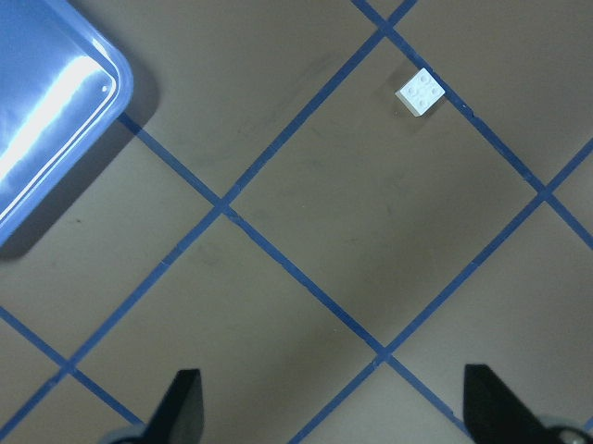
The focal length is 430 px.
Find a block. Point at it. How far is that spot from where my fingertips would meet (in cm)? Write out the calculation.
Where the fingertips would meet: at (330, 376), depth ≈ 16.0 cm
Block: at (421, 92), depth ≈ 41.0 cm
Forward = object depth − fingertip depth = 41.0 − 16.0 = 25.0 cm
Right of the fingertips ≈ 10.5 cm
Down from the fingertips ≈ -18.1 cm
Straight-line distance = √(forward² + right² + down²) = √(25.0² + 10.5² + (-18.1)²) = 32.6 cm
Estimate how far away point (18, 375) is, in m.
0.455
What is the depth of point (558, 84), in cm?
43.3
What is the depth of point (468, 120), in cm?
43.5
